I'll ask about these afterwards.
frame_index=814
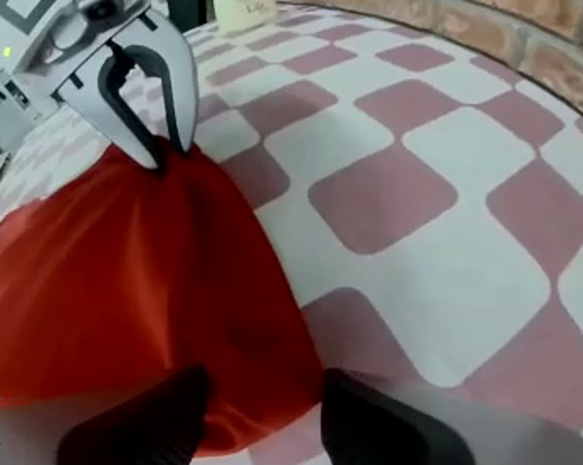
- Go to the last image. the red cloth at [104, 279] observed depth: 0.12 meters.
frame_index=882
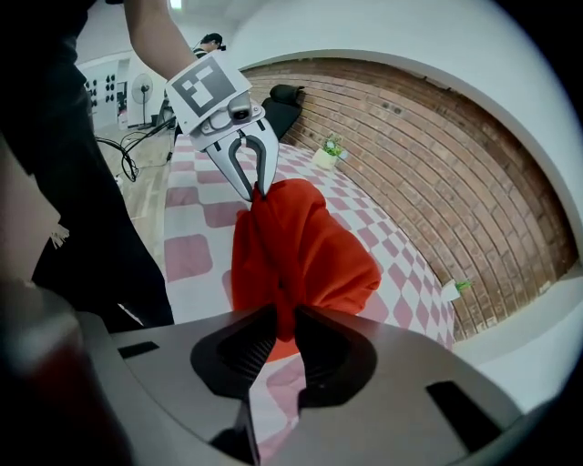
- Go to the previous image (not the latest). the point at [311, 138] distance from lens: 0.19 meters.
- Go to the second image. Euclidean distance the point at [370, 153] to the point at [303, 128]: 0.59 meters.
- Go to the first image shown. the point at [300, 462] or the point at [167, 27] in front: The point at [300, 462].
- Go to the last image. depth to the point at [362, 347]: 0.04 meters.
